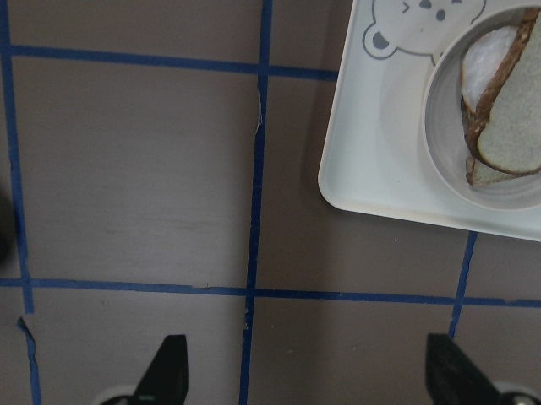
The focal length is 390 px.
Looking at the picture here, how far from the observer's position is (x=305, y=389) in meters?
0.468

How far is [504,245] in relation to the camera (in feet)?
1.441

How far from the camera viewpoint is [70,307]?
0.427 metres

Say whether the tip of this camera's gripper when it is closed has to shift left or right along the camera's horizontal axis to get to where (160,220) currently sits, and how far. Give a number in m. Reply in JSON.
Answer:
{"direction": "left", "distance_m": 0.130}

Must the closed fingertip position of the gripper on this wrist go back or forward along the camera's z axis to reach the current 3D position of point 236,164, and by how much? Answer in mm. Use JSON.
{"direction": "forward", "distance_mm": 240}

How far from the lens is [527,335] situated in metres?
0.468

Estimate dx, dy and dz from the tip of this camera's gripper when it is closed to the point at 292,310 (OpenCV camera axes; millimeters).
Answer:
(10, 63, 283)

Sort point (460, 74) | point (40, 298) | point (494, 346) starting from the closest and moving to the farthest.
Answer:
point (460, 74), point (40, 298), point (494, 346)

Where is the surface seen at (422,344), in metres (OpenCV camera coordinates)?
(0.176, 0.166, 0.461)

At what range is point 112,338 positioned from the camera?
0.439m

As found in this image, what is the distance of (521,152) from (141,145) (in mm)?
367

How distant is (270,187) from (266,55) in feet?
0.427

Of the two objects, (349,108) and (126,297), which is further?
(126,297)

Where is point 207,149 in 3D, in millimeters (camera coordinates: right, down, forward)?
(-66, -55, 395)

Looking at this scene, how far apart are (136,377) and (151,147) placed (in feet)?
0.878

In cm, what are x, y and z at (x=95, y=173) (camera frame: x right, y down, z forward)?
(-17.9, -3.1, 39.4)

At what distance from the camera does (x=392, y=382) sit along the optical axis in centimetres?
47.1

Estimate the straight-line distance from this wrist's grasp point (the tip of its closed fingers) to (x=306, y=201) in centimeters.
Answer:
26.2

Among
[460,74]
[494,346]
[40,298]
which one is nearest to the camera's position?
[460,74]

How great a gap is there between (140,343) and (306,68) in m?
0.348

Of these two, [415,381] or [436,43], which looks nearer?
[436,43]

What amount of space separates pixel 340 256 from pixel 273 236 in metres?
0.077

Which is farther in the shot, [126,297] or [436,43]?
[126,297]

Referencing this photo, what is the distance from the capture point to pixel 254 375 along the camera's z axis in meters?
0.461

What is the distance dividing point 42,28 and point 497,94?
41.4 centimetres

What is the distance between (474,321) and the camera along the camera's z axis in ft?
1.504

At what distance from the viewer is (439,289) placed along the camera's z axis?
446 millimetres
